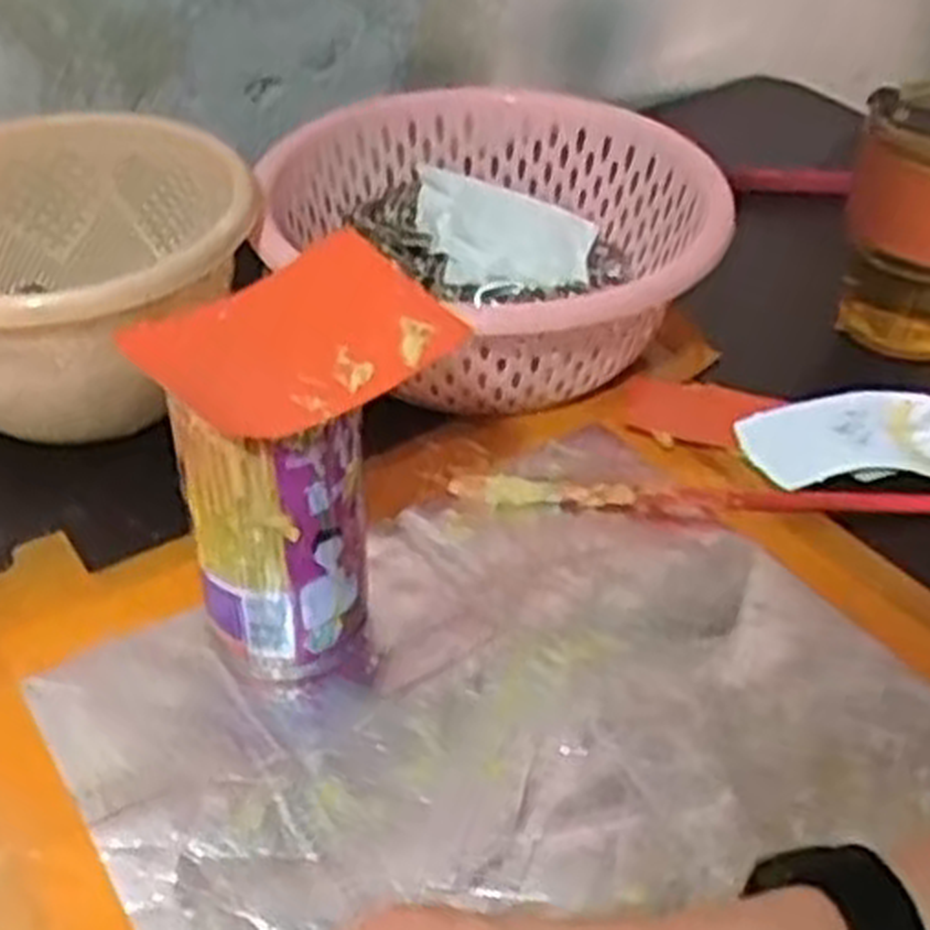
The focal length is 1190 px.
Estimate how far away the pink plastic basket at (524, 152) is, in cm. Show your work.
Opposite edges: (250, 237), (733, 237)
True span ~ 24.3 cm
Apparent span = 733 - 250 = 483 px
Depth = focal length * true span / apparent span = 1190 * 24.3 / 483 = 59.9 cm
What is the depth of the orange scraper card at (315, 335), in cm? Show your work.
Opposite edges: (118, 343), (469, 330)
True span ~ 11.9 cm
Apparent span = sqrt((469 - 118)**2 + (343 - 330)**2) = 351 px
Depth = focal length * true span / apparent span = 1190 * 11.9 / 351 = 40.3 cm
